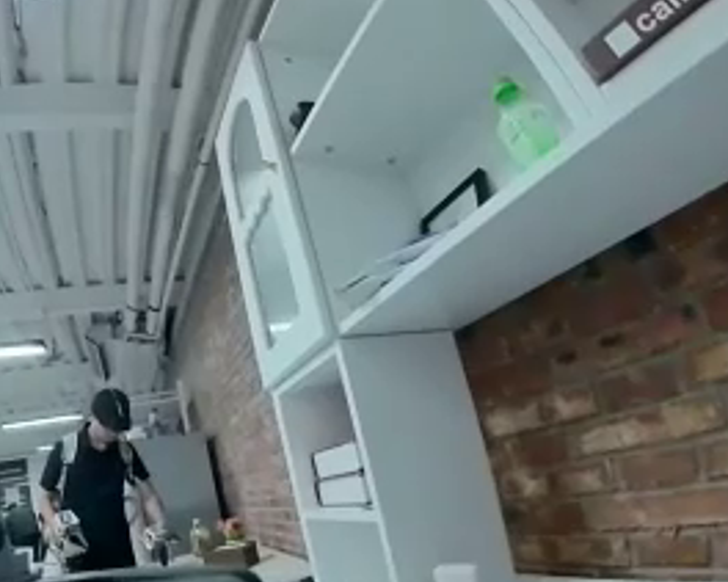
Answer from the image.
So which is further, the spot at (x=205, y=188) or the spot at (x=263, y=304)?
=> the spot at (x=205, y=188)
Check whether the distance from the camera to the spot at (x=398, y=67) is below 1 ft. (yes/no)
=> no
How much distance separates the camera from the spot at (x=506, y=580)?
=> 1.8 ft
